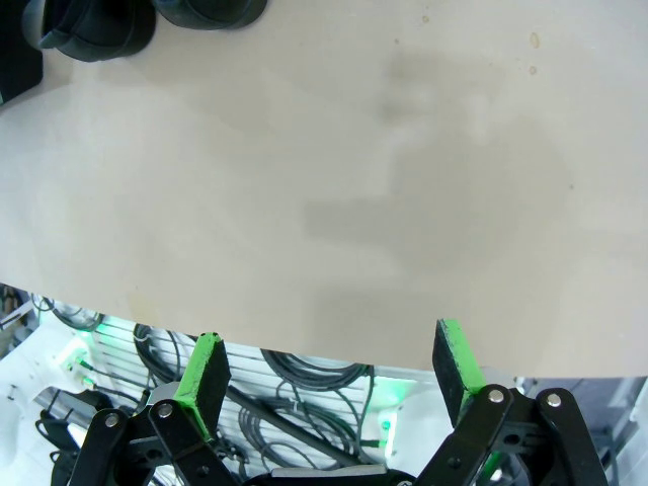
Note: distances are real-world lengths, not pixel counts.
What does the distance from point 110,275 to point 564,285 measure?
1.527ft

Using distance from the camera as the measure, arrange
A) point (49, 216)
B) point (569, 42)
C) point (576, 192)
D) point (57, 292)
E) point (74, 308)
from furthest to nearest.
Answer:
1. point (74, 308)
2. point (57, 292)
3. point (49, 216)
4. point (576, 192)
5. point (569, 42)

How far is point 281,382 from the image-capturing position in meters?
0.573

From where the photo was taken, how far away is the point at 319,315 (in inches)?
12.82

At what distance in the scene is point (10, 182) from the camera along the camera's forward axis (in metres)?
0.380

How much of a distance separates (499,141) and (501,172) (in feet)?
0.075

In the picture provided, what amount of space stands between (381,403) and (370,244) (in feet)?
1.148

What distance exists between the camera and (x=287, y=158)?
27.4 cm

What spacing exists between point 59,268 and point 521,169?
54.2 centimetres

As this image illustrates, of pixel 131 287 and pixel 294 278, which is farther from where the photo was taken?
pixel 131 287

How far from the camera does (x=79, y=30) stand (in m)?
0.185

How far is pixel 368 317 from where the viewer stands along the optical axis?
1.029ft

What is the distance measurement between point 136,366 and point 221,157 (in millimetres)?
591

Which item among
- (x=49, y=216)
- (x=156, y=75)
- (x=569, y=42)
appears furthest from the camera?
(x=49, y=216)

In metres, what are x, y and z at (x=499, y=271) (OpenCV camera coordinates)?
(0.137, 0.015, 0.267)

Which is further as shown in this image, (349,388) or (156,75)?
(349,388)

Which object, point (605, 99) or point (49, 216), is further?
point (49, 216)

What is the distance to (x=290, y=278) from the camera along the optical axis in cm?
31.7

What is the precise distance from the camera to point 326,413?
57.9 cm

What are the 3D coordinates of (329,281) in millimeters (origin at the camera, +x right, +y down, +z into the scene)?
(4, 24, 309)

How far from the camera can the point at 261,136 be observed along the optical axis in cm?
27.2

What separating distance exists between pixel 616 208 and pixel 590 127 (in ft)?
0.221

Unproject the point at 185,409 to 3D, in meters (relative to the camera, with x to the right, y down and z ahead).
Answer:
(-0.041, 0.046, 0.097)
